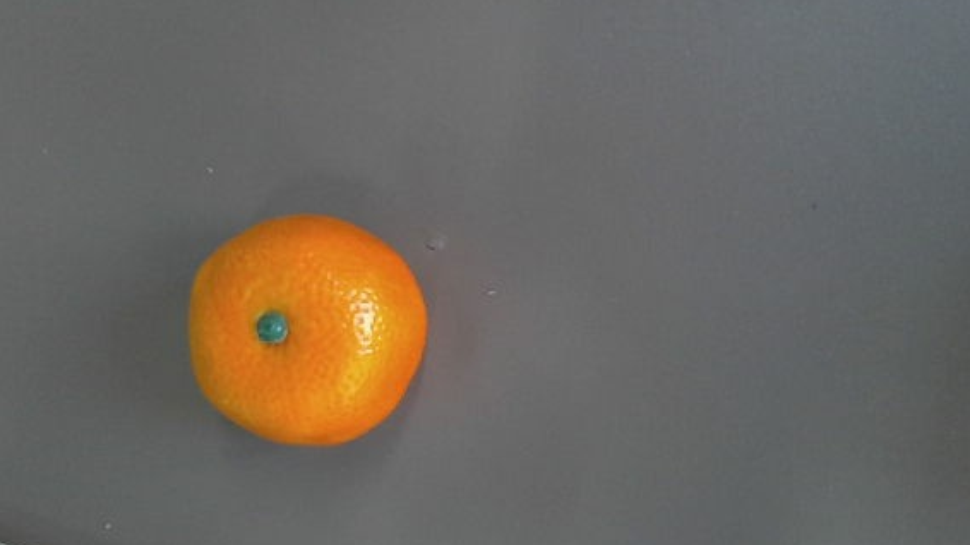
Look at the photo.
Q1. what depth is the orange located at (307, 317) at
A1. 0.226 m.

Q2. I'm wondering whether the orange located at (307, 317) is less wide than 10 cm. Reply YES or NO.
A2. YES.

